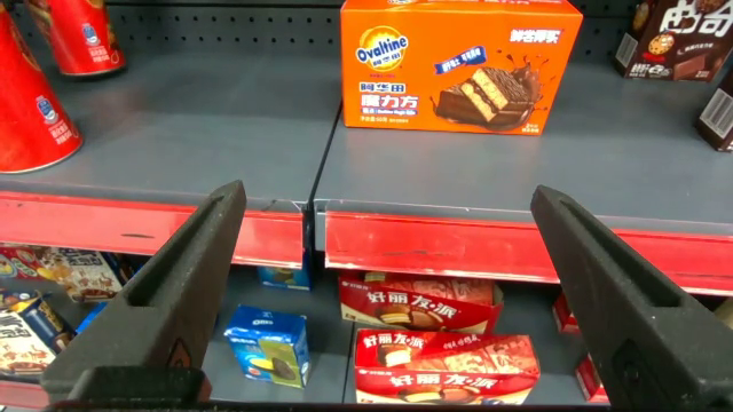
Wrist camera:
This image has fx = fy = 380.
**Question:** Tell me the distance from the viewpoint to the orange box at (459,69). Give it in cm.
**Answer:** 28.4

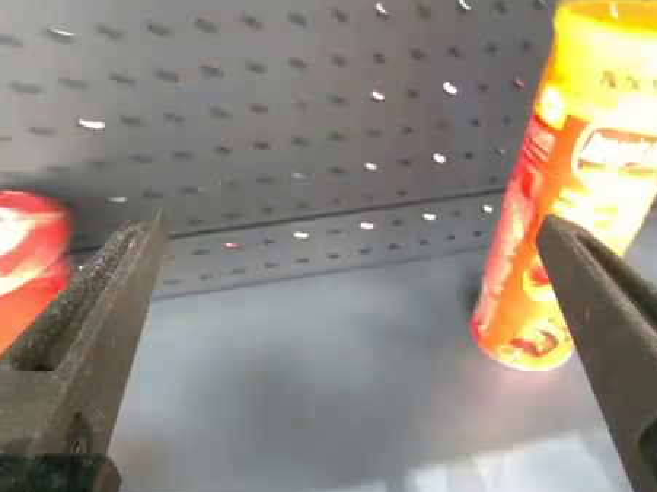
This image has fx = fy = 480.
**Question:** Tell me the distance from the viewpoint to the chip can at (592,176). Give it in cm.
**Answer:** 22.9

